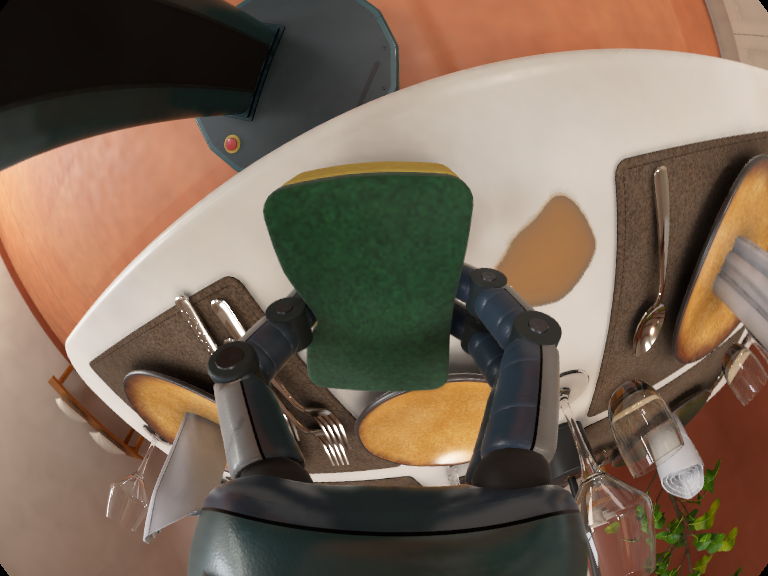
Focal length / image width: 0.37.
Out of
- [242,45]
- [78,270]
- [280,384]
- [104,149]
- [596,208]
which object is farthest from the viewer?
[78,270]

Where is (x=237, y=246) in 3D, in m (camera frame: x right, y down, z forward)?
(-0.096, -0.027, 0.169)

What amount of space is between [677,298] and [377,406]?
0.314 metres

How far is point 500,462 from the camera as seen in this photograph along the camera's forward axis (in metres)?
0.042

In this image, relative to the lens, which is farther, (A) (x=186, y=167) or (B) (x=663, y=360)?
(A) (x=186, y=167)

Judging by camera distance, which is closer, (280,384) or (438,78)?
(438,78)

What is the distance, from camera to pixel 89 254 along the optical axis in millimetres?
1004

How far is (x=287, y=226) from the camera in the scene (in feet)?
0.275

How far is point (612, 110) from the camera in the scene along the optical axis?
0.109 meters

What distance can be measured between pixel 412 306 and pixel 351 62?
624 mm

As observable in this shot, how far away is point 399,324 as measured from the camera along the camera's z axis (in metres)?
0.103

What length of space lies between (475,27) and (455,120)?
851mm

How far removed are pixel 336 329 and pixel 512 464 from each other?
7.9 cm

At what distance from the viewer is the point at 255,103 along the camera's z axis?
513mm

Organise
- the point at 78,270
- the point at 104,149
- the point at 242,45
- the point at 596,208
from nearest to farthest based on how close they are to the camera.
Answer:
1. the point at 596,208
2. the point at 242,45
3. the point at 104,149
4. the point at 78,270

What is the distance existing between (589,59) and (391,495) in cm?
21.0

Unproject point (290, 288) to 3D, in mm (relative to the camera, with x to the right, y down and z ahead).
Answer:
(-63, 0, 185)

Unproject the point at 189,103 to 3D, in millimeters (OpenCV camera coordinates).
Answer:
(-310, -294, 311)

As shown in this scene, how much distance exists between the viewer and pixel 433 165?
93 mm

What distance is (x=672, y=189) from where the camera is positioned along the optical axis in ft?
0.411

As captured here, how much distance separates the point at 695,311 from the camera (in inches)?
6.91

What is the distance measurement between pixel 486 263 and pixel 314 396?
19.0 centimetres

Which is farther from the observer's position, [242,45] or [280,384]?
[242,45]
